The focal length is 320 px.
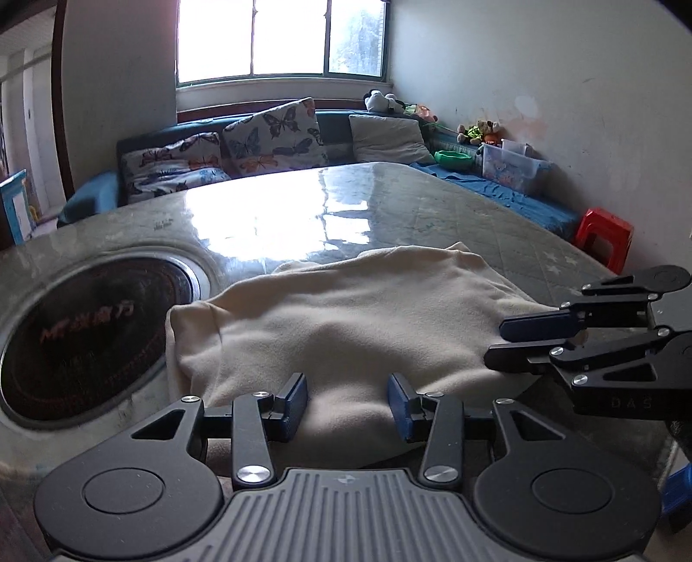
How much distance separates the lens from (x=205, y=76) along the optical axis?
199.1cm

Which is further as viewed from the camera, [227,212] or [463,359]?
[227,212]

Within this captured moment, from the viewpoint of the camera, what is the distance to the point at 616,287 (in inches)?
5.98

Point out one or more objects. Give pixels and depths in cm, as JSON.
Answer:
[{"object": "round dark hotplate", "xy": [85, 336], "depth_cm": 21.0}, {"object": "cream fleece garment", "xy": [347, 329], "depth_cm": 17.7}, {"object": "red stool", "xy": [603, 234], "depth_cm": 121.9}]

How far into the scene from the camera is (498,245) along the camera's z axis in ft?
1.203

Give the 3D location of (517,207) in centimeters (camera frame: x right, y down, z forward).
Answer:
(89.3, -51.3, 148.2)

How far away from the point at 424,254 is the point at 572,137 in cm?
205.6

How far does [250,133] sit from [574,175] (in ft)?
6.636

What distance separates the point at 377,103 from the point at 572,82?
1453 mm

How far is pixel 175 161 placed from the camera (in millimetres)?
1489

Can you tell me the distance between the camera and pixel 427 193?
513 mm

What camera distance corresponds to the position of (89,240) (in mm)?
355

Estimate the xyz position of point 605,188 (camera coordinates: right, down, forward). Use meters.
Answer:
(1.531, -0.689, 1.367)

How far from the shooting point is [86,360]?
19.0 cm

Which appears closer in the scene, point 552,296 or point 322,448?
point 322,448

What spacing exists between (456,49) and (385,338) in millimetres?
2823

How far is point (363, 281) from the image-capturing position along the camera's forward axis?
228 millimetres
